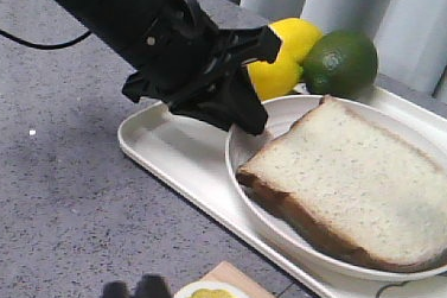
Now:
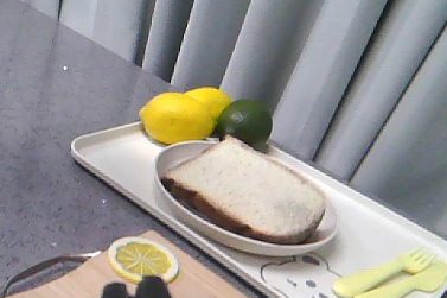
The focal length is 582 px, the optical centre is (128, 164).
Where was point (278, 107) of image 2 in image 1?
[383, 28]
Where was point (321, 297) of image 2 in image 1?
out of view
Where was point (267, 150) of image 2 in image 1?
[373, 95]
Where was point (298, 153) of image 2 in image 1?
[414, 88]
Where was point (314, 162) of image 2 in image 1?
[436, 97]
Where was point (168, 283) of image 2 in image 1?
out of view
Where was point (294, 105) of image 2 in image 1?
[407, 26]
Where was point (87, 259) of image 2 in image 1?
out of view
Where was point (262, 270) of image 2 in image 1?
out of view
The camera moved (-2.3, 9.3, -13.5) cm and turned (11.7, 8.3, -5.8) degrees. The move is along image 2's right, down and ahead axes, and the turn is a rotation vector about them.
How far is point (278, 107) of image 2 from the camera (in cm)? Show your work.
Match in image 1: (383, 28)
Lens distortion: small
With the camera's turn undone = (383, 28) rotated by (-11.7, -8.3, 5.8) degrees = (289, 173)
Shift in y = 173 − 107 = 66 px
Pixels from centre = 173 − 164 = 9 px
Depth = (focal length × move down − pixels from centre × move ahead) ÷ shift = (582 × 9.3 − 9 × (-13.5)) ÷ 66 = (5412.6 − (-121.5)) ÷ 66 = 5534.1 ÷ 66 = 83.9 cm
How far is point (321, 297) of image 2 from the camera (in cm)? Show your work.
Match in image 1: out of view, so can't triangulate
Depth ≈ 51.7 cm
